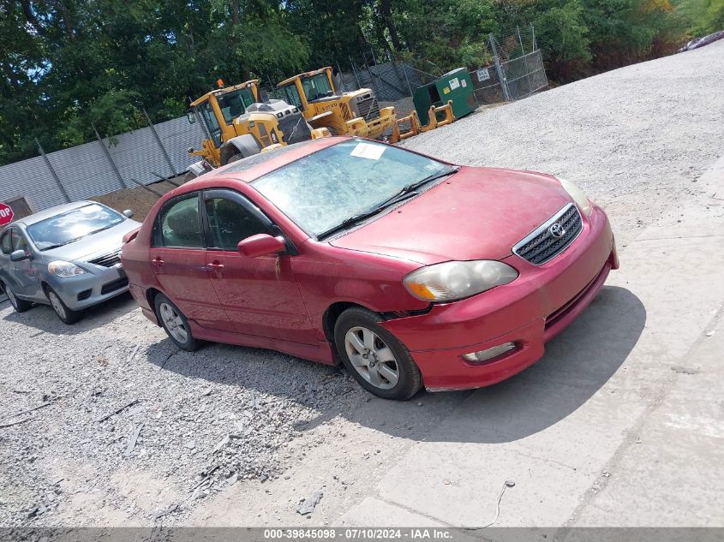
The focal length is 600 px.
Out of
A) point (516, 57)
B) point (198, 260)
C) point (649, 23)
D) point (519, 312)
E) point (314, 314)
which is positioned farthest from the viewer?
point (649, 23)

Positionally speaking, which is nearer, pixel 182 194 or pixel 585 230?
pixel 585 230

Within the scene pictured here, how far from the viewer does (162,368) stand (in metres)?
5.93

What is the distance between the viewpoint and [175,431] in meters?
4.49

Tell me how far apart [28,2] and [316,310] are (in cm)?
2802

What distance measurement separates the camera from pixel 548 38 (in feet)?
97.9

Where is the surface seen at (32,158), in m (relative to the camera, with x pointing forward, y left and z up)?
(23.23, 12.82, 4.38)

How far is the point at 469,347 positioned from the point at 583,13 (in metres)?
33.9

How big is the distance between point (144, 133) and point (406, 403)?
25334mm

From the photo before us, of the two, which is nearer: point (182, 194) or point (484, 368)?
point (484, 368)

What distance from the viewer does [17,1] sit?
25141 millimetres

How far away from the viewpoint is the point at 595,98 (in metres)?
13.0

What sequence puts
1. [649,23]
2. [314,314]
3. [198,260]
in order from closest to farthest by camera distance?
1. [314,314]
2. [198,260]
3. [649,23]

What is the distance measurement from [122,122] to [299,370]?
23.7 meters

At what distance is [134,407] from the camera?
517 centimetres

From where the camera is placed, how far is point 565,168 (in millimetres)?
8398

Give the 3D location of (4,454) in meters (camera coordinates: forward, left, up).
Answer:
(5.00, 3.00, -1.54)

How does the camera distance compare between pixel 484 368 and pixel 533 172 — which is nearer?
pixel 484 368

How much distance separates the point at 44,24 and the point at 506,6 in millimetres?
21934

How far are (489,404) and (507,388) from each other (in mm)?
189

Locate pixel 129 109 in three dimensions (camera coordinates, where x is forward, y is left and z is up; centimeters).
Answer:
(2622, 1021, 712)

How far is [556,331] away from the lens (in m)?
3.63

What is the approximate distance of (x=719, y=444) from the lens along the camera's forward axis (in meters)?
2.76
